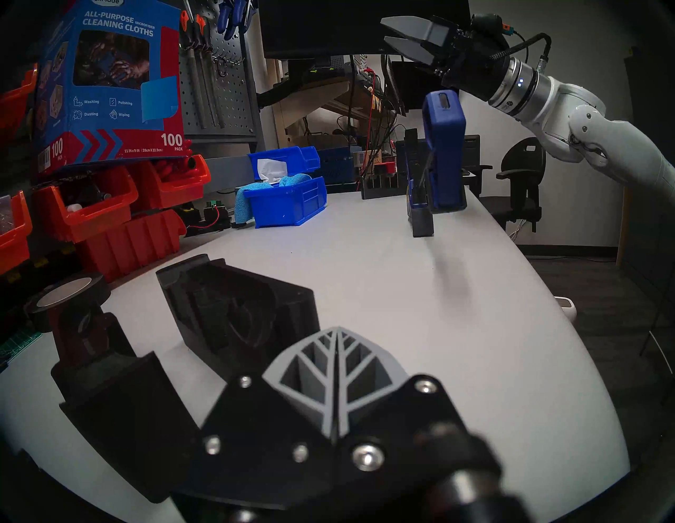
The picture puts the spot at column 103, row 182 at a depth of 28.2 cm.
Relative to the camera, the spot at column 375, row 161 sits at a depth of 106.2 cm.
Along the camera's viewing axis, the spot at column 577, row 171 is 185.9 cm out.
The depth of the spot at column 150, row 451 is 7.5 cm.
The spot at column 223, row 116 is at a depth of 65.5 cm.
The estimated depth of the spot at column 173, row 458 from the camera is 8.2 cm.
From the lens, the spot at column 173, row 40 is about 29.0 cm away.
